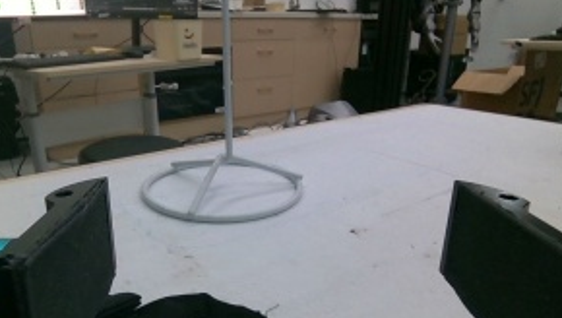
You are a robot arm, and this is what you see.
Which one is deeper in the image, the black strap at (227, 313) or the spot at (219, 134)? The farther one is the spot at (219, 134).
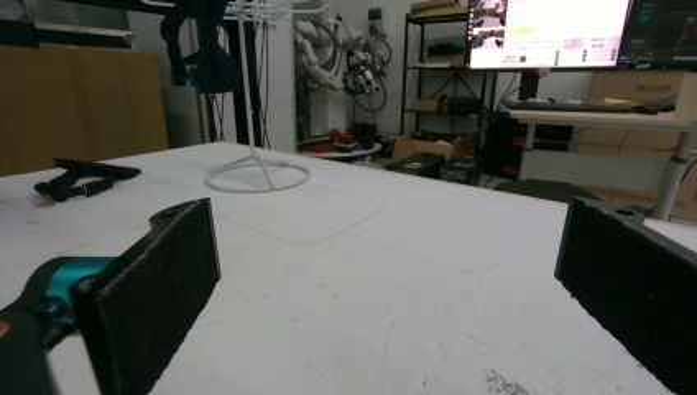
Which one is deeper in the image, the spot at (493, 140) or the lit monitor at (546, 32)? The farther one is the spot at (493, 140).
